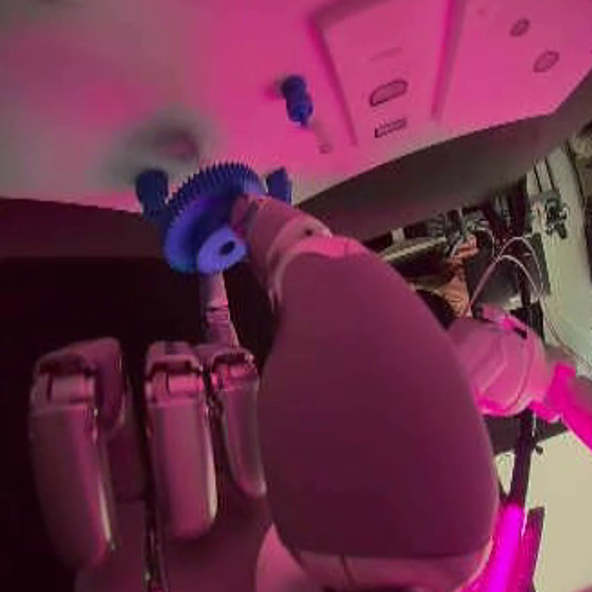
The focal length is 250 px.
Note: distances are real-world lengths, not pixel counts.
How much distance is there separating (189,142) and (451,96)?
174mm

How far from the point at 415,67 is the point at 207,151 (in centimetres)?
12.7

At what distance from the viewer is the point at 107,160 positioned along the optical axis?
0.10 metres

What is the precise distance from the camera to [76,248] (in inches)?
6.95

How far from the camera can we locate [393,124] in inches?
5.99

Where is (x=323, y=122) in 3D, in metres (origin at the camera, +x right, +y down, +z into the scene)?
(0.019, -0.092, 0.148)

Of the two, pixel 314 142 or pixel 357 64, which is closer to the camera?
pixel 357 64

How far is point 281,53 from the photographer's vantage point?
91mm

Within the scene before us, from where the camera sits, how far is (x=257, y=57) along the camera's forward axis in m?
0.09

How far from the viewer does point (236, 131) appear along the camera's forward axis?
132 millimetres

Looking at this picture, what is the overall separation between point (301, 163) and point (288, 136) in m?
0.04

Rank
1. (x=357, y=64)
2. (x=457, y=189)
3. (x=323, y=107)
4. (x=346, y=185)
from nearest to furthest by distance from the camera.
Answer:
(x=357, y=64) < (x=323, y=107) < (x=346, y=185) < (x=457, y=189)

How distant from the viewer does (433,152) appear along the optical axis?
0.22 meters

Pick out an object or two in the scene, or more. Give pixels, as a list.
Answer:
- board (69, 47)

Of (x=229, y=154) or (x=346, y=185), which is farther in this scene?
(x=346, y=185)

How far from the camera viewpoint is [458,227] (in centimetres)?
110.4

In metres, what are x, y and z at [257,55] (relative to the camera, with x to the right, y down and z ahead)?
(-0.015, -0.085, 0.088)

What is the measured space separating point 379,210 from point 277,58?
32.6cm
